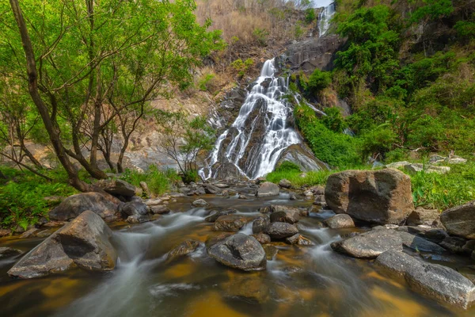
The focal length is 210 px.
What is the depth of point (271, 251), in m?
3.488
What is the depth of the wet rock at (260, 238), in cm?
392.0
